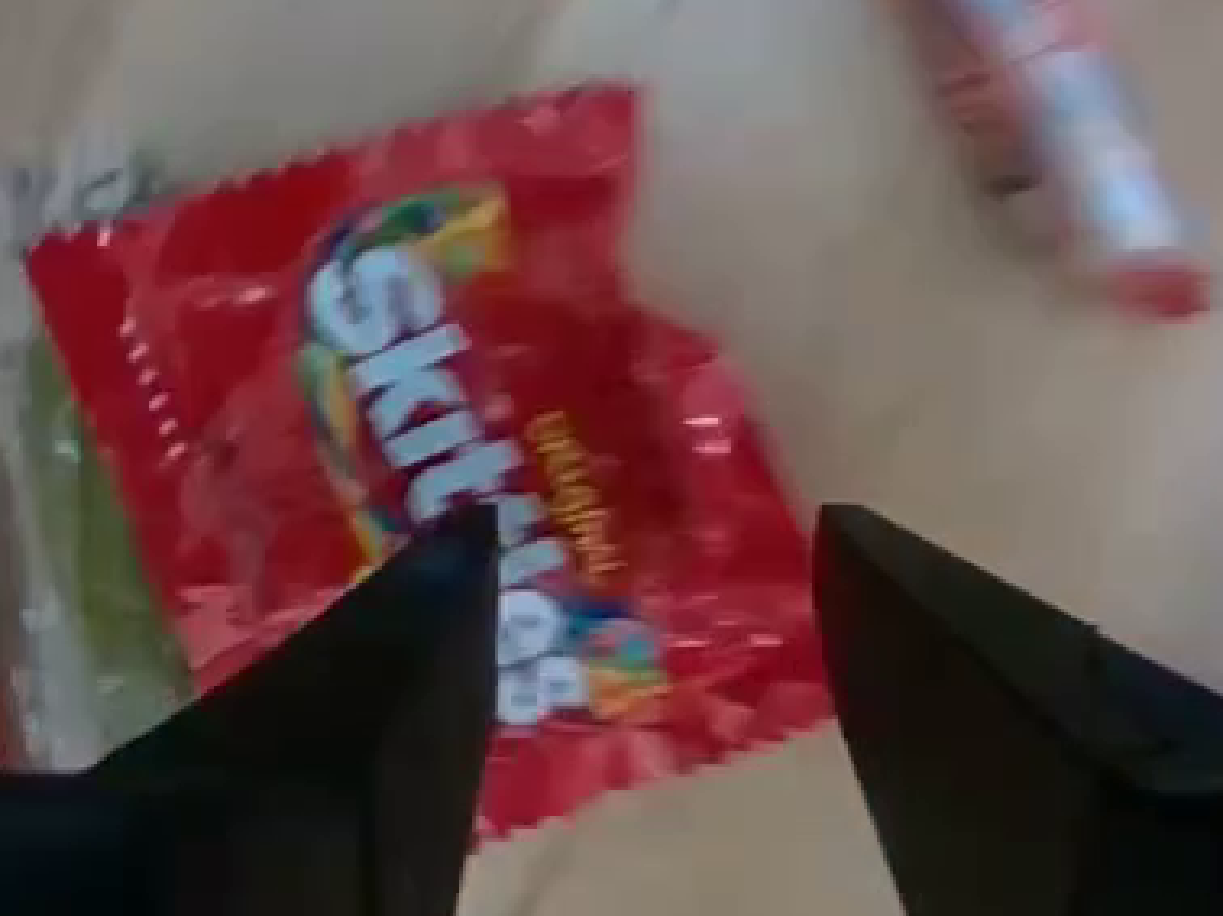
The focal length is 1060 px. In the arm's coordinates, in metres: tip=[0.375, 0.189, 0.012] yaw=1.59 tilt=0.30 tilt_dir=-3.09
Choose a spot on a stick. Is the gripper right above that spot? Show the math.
Stick: at (1024, 46)
Where the gripper would land: (684, 557)
Offset right in the image ≈ 0.039 m
Offset up in the image ≈ 0.056 m
Image right, in the arm's axes = (cos(yaw), sin(yaw)) = (cos(1.59), sin(1.59)) = (-0.019, 1.000)
Image up, in the arm's axes = (-sin(yaw), cos(yaw)) = (-1.000, -0.019)
Move = offset right × image right + offset up × image up = 0.039 × (-0.019, 1.000) + 0.056 × (-1.000, -0.019) = (-0.057, 0.038) m
Target = tip + move = (0.375, 0.189) + (-0.057, 0.038) = (0.318, 0.227) m
Distance to move = √((-0.057)² + 0.038²) = 0.069 m
Lined up (within 0.02 m)? 0.069 ≥ 0.02, so no
